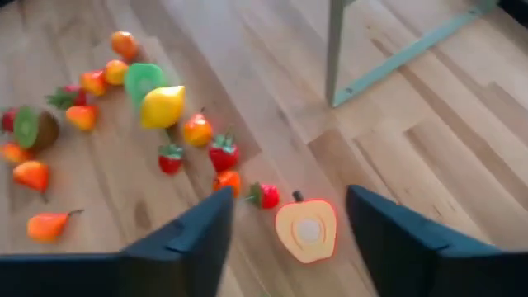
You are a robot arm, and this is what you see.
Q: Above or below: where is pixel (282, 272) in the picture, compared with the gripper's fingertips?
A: Pixel (282, 272) appears below the gripper's fingertips in the picture.
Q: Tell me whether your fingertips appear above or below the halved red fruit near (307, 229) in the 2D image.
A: In the 2D image, the fingertips are above the halved red fruit near (307, 229).
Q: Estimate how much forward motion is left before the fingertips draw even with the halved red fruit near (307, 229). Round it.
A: Approximately 0.10 m.
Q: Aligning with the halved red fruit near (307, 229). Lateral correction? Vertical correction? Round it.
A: It needs 0.02 m right and 0.10 m down.
